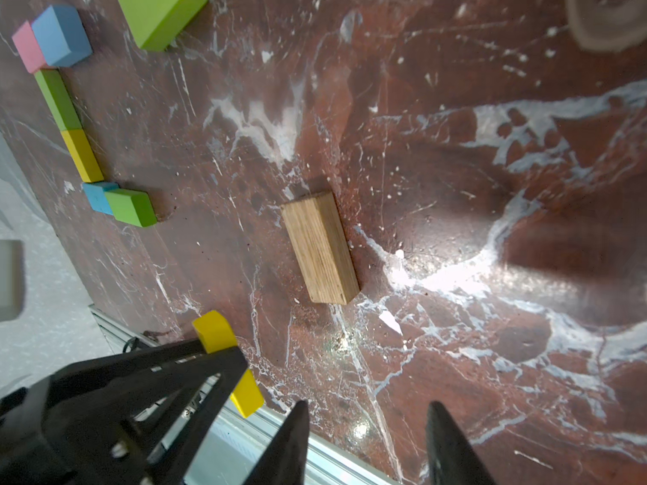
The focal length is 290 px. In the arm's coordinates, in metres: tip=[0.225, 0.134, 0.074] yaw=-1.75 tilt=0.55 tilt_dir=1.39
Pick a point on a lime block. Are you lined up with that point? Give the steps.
Lime block: at (161, 14)
Where the gripper would land: (440, 298)
Gap right in the image ≈ -0.165 m
Gap up in the image ≈ 0.124 m
Image right, in the arm's axes = (cos(yaw), sin(yaw)) = (cos(-1.75), sin(-1.75)) = (-0.178, -0.984)
Image up, in the arm's axes = (-sin(yaw), cos(yaw)) = (0.984, -0.178)
Move = gap right · image right + gap up · image up = -0.165 · (-0.178, -0.984) + 0.124 · (0.984, -0.178) = (0.151, 0.140) m
New position = tip + move = (0.225, 0.134) + (0.151, 0.140) = (0.376, 0.274) m
Length of the move = √(0.151² + 0.140²) = 0.206 m
Lined up (within 0.02 m)? 0.206 ≥ 0.02, so no
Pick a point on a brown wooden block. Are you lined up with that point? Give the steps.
Brown wooden block: at (321, 248)
Where the gripper would land: (440, 298)
Gap right in the image ≈ -0.065 m
Gap up in the image ≈ 0.016 m
Image right, in the arm's axes = (cos(yaw), sin(yaw)) = (cos(-1.75), sin(-1.75)) = (-0.178, -0.984)
Image up, in the arm's axes = (-sin(yaw), cos(yaw)) = (0.984, -0.178)
Move = gap right · image right + gap up · image up = -0.065 · (-0.178, -0.984) + 0.016 · (0.984, -0.178) = (0.027, 0.061) m
New position = tip + move = (0.225, 0.134) + (0.027, 0.061) = (0.252, 0.195) m
Length of the move = √(0.027² + 0.061²) = 0.067 m
Lined up (within 0.02 m)? 0.067 ≥ 0.02, so no
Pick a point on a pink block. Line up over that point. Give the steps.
Pink block: at (27, 48)
Where the gripper would land: (440, 298)
Gap right in the image ≈ -0.396 m
Gap up in the image ≈ 0.121 m
Image right, in the arm's axes = (cos(yaw), sin(yaw)) = (cos(-1.75), sin(-1.75)) = (-0.178, -0.984)
Image up, in the arm's axes = (-sin(yaw), cos(yaw)) = (0.984, -0.178)
Move = gap right · image right + gap up · image up = -0.396 · (-0.178, -0.984) + 0.121 · (0.984, -0.178) = (0.190, 0.368) m
New position = tip + move = (0.225, 0.134) + (0.190, 0.368) = (0.415, 0.502) m
Length of the move = √(0.190² + 0.368²) = 0.414 m
Lined up before the move (within 0.02 m)? 0.414 ≥ 0.02, so no
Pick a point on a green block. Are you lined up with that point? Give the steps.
Green block: at (58, 99)
Where the gripper would land: (440, 298)
Gap right in the image ≈ -0.394 m
Gap up in the image ≈ 0.082 m
Image right, in the arm's axes = (cos(yaw), sin(yaw)) = (cos(-1.75), sin(-1.75)) = (-0.178, -0.984)
Image up, in the arm's axes = (-sin(yaw), cos(yaw)) = (0.984, -0.178)
Move = gap right · image right + gap up · image up = -0.394 · (-0.178, -0.984) + 0.082 · (0.984, -0.178) = (0.151, 0.373) m
New position = tip + move = (0.225, 0.134) + (0.151, 0.373) = (0.376, 0.507) m
Length of the move = √(0.151² + 0.373²) = 0.402 m
Lined up (within 0.02 m)? 0.402 ≥ 0.02, so no
